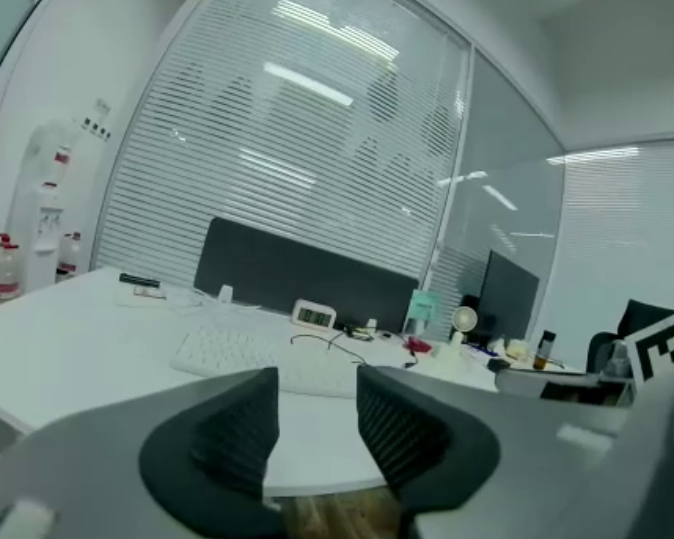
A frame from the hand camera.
Q1. Depth estimate for the keyboard at [244, 355], please.
a: 18.8 centimetres
b: 41.4 centimetres
A1. b

Q2. how far between the keyboard at [244, 355] and point [517, 321]
a: 67.8 centimetres
b: 32.9 centimetres
c: 139.8 centimetres
d: 288.3 centimetres
A2. c

Q3. Guess how far point [503, 85] is from the lens.
a: 55.6 centimetres
b: 108.8 centimetres
A3. b

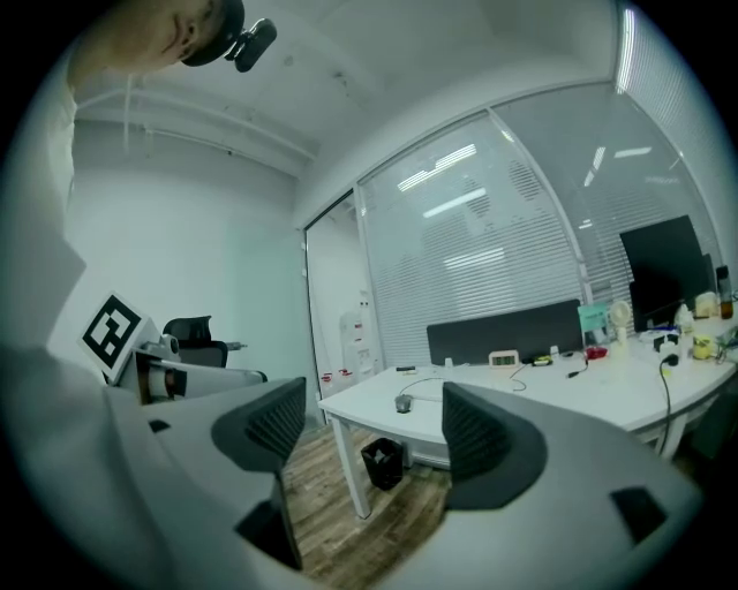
Q4. Depth estimate for the mouse at [403, 405], please.
a: 51.3 centimetres
b: 110.6 centimetres
A4. a

Q5. how far between point [510, 222] and point [305, 284]
a: 191.2 centimetres
b: 291.2 centimetres
c: 443.5 centimetres
A5. a

Q6. Guess how far point [305, 284] is from the lens.
a: 546.7 centimetres
b: 384.7 centimetres
c: 190.5 centimetres
d: 270.8 centimetres
A6. c

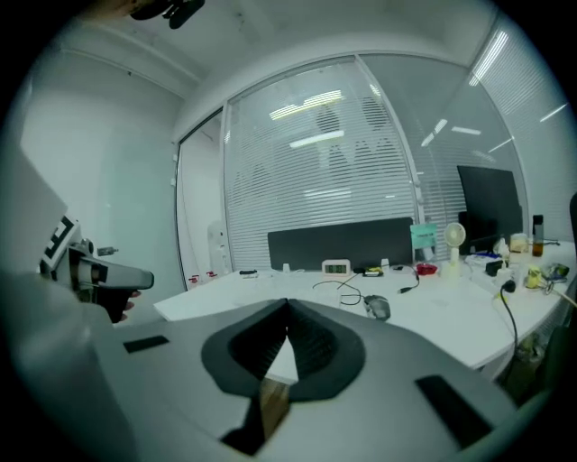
Q7. Depth estimate for the mouse at [379, 308], please.
a: 6.6 centimetres
b: 17.6 centimetres
c: 28.8 centimetres
d: 10.8 centimetres
A7. c

Q8. how far between the mouse at [379, 308] and point [377, 159]
a: 140.6 centimetres
b: 74.4 centimetres
A8. b

Q9. Guess how far point [402, 169] is from the lens.
a: 58.1 centimetres
b: 90.1 centimetres
A9. a

